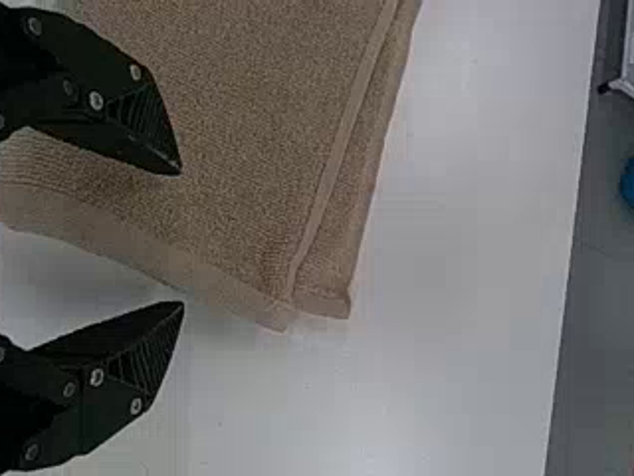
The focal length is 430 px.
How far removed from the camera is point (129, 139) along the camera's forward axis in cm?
14.9

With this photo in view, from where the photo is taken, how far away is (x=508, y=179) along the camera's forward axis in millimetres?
306

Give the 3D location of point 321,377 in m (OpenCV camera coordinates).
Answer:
(0.003, 0.077, 0.236)

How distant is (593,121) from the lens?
1643mm

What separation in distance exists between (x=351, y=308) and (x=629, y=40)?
6.697 feet

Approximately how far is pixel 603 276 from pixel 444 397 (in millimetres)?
1646

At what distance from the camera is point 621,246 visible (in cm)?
163.1

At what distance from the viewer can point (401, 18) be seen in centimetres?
27.9

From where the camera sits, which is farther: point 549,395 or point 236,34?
point 549,395

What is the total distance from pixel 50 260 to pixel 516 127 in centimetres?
30.7

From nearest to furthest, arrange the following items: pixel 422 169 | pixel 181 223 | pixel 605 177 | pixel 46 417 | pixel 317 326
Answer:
pixel 46 417
pixel 181 223
pixel 317 326
pixel 422 169
pixel 605 177

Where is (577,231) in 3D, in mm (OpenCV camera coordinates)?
(963, -26, 1542)

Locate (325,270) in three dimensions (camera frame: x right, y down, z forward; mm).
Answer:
(5, 18, 241)

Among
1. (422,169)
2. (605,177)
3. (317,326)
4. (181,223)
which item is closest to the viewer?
(181,223)

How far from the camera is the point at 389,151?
0.269 metres

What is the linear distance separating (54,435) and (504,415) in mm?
266

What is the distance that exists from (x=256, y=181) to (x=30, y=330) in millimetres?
120

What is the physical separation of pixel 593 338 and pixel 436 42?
5.283 ft

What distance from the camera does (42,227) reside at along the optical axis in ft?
0.624

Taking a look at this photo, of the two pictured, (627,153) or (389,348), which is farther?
(627,153)

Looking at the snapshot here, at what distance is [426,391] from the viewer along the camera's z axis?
10.28 inches

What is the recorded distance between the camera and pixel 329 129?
0.809 ft

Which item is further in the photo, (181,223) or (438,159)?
(438,159)
